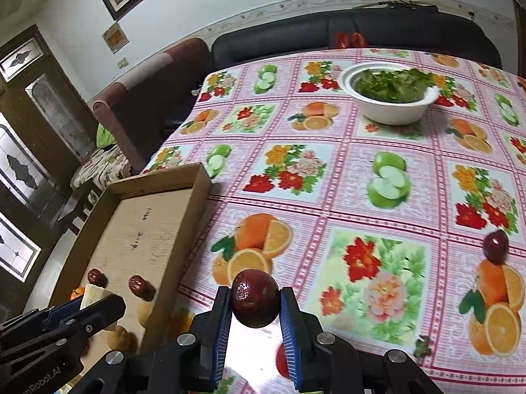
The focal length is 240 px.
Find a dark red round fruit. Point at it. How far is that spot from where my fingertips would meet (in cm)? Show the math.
Where the fingertips would meet: at (255, 298), depth ~ 12.9 cm
Dark red round fruit: at (254, 295), depth ~ 10.6 cm
Ahead = object depth - fingertip depth = 10.6 - 12.9 = -2.3 cm
Right of the fingertips ~ -0.1 cm
Down from the fingertips ~ -0.8 cm
Straight-line distance = sqrt(ahead**2 + right**2 + down**2) = sqrt((-2.3)**2 + (-0.1)**2 + (-0.8)**2) = 2.4 cm
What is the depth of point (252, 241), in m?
0.243
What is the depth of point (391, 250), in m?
0.185
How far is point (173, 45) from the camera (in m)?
1.495
